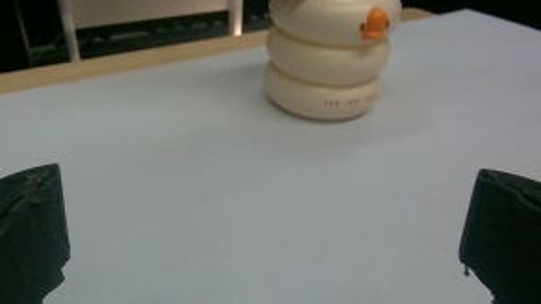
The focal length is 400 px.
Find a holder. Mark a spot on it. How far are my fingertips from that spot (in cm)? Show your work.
Where the fingertips would meet: pixel (260, 194), depth ~ 11.4 cm
Holder: pixel (330, 47), depth ~ 30.2 cm
Ahead = object depth - fingertip depth = 30.2 - 11.4 = 18.8 cm
Right of the fingertips ~ 6.9 cm
Down from the fingertips ~ -9.8 cm
Distance = sqrt(ahead**2 + right**2 + down**2) = sqrt(18.8**2 + 6.9**2 + (-9.8)**2) = 22.3 cm
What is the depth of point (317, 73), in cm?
31.3
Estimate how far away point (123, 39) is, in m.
2.11
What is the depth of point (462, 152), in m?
0.31
